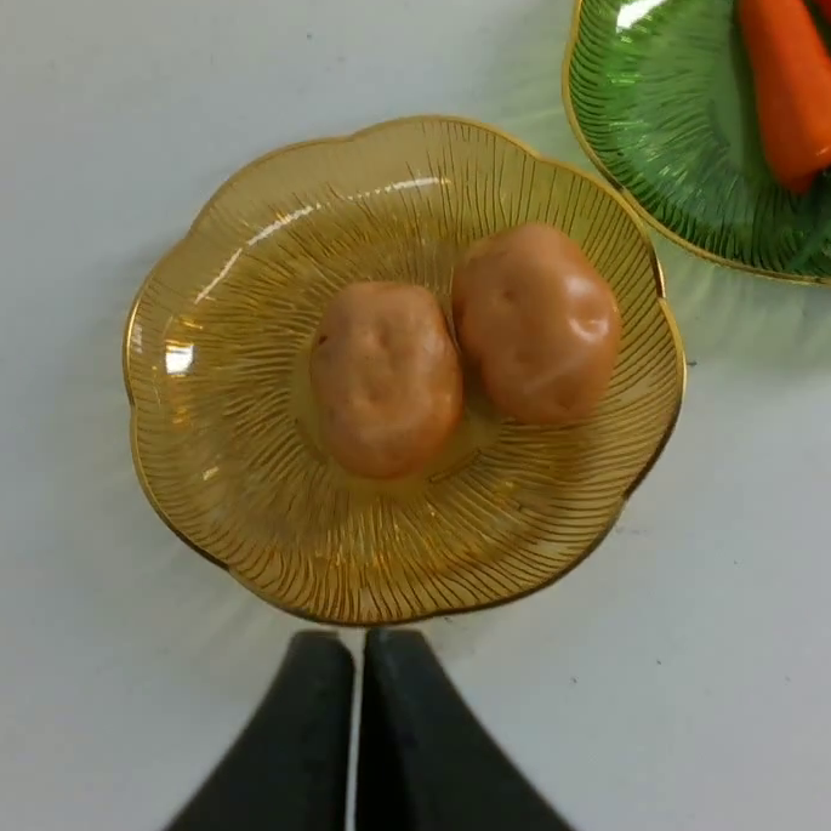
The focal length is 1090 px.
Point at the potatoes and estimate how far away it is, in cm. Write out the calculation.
Location: (385, 377)
Endpoints: (370, 282), (402, 474)
Span in pixels = √((402 - 370)² + (474 - 282)²) = 195 px
True span ≈ 8.5 cm
Depth = focal length × true span / span in pixels = 1090 × 8.5 / 195 = 47.5 cm
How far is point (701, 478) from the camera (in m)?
0.489
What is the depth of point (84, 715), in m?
0.490
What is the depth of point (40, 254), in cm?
57.9
